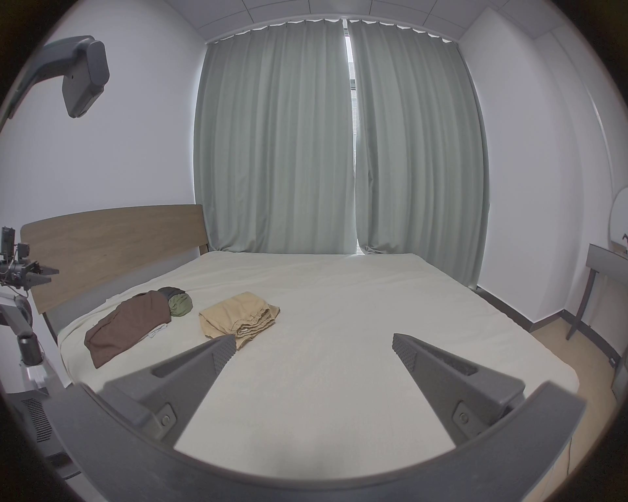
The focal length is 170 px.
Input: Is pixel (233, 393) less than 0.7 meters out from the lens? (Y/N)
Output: Y
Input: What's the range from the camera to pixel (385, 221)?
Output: around 135.1 centimeters
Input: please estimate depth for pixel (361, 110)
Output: around 112.7 centimeters
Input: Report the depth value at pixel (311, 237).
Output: around 148.1 centimeters
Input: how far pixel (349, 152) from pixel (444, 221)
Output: around 103.2 centimeters
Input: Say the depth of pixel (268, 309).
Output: around 56.9 centimeters
